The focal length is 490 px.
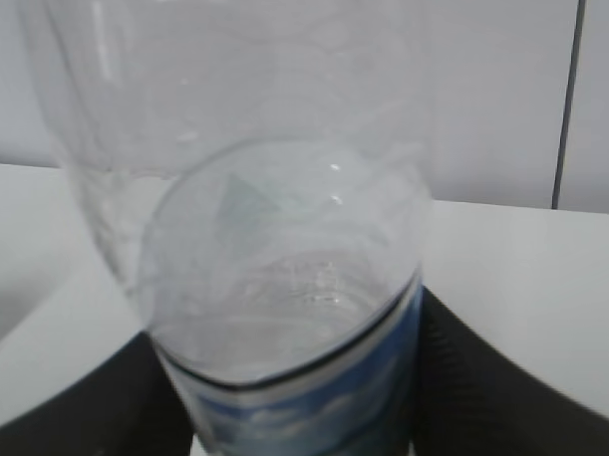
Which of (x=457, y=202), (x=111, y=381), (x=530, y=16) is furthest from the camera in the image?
(x=457, y=202)

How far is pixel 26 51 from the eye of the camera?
1.393 ft

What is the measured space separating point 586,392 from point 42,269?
1.188 feet

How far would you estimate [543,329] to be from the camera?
0.815 feet

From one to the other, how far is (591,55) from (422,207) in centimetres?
13.1

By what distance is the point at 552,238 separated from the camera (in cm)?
29.9

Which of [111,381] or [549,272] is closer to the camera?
[111,381]

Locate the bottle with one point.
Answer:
(285, 248)

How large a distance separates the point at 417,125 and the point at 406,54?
0.048m

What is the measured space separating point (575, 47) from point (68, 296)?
13.95 inches

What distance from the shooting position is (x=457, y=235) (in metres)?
0.317

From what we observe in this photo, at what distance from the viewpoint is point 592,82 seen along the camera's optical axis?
277 millimetres

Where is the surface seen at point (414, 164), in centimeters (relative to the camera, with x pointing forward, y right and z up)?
(33.2, 7.5, 4.3)

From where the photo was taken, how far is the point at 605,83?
0.274m

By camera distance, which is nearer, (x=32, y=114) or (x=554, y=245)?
(x=554, y=245)

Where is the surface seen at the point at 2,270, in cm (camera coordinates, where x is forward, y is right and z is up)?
(38.6, -23.5, -3.3)

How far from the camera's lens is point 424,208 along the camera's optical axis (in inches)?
13.26

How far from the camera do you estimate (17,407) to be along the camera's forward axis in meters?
0.273
